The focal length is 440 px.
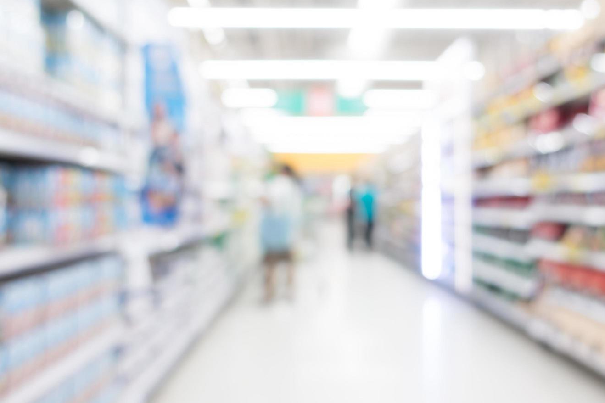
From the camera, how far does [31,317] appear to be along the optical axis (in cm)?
158

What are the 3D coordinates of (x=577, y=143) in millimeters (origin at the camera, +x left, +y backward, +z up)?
(-1985, -3123, 419)

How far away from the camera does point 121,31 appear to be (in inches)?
90.6

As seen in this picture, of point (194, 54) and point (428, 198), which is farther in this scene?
point (428, 198)

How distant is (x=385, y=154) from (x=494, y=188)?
7676mm

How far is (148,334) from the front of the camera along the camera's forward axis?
2.70 meters

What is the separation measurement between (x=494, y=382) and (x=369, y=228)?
8.29 m

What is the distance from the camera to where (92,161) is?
196cm

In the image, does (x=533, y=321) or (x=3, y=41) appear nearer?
(x=3, y=41)

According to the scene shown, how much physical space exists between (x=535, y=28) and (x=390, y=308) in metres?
4.79

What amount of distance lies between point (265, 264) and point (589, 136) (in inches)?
145

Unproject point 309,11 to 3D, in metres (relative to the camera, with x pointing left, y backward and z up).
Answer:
(-0.09, -5.57, 2.40)

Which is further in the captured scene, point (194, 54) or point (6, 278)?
point (194, 54)

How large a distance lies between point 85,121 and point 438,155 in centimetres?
537

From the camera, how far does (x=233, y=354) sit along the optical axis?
3.47 metres

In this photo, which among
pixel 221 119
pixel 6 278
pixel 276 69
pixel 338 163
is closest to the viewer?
pixel 6 278

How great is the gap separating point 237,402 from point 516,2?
853 centimetres

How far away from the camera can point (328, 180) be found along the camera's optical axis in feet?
86.0

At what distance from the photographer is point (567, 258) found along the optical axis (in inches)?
125

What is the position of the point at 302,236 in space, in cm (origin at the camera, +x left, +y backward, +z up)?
(0, -945, -75)

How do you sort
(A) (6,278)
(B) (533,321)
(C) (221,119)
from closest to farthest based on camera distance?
(A) (6,278)
(B) (533,321)
(C) (221,119)

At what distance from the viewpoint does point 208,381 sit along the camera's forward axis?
2.94 metres

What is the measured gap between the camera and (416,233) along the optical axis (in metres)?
7.61
